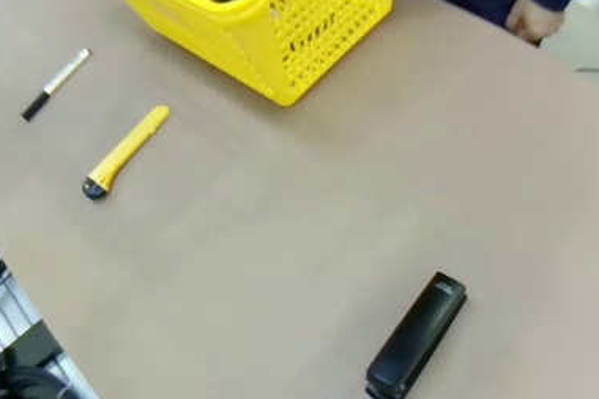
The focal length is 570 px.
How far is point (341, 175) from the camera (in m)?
0.578
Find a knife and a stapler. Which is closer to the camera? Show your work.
Knife: at (126, 153), depth ≈ 68.4 cm
Stapler: at (415, 341), depth ≈ 43.8 cm
Depths: 43.8 < 68.4
Closer to the camera: stapler
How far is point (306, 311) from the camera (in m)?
0.544
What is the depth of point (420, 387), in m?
0.473
